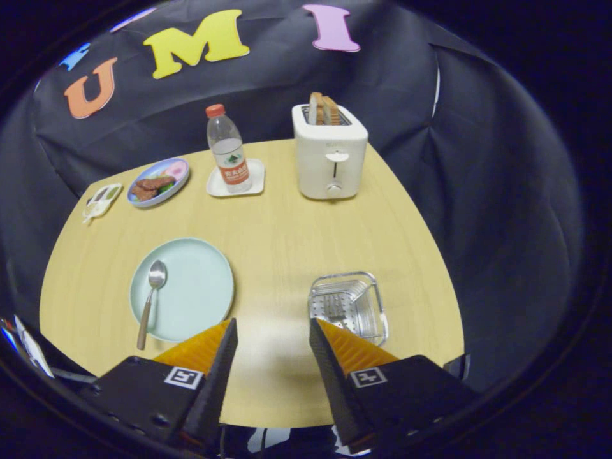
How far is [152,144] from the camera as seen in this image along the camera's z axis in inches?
22.25

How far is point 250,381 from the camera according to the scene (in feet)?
0.660

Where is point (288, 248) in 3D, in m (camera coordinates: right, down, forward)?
(-0.030, 0.038, 0.357)

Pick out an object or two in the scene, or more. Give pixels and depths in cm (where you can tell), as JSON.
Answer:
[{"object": "small white dish", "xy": [104, 197], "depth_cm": 40.6}, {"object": "spoon", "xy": [150, 299], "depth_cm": 24.5}, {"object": "wire cutlery holder", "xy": [349, 305]}, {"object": "small white tray", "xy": [255, 178], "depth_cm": 46.7}, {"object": "desk", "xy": [276, 255], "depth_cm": 34.6}, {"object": "white toaster", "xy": [331, 159], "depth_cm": 32.3}]

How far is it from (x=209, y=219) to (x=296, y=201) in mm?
189

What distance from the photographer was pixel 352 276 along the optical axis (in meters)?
0.327

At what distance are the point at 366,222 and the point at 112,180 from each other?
2.918 feet

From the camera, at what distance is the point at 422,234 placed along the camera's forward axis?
0.379 metres

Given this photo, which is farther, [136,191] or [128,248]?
[136,191]

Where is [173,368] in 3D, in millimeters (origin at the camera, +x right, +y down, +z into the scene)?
(-57, 73, 56)

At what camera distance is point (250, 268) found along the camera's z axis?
0.326 m

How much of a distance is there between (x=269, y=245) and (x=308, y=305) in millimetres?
140

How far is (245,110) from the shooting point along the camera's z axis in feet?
1.873

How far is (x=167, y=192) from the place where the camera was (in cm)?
41.3

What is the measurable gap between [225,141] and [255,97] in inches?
15.45

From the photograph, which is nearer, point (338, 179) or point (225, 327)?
point (225, 327)

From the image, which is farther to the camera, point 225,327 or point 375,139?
point 375,139

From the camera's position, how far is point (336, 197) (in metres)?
0.412
